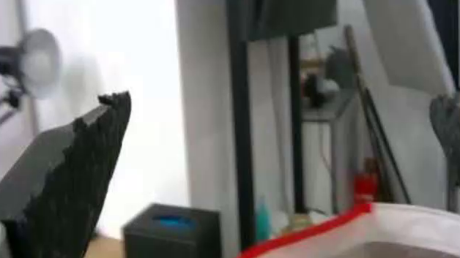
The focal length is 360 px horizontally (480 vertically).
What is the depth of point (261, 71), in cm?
122.5
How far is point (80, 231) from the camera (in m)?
0.094
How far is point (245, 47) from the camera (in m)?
0.899
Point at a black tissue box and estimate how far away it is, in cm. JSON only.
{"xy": [171, 242], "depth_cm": 77.8}
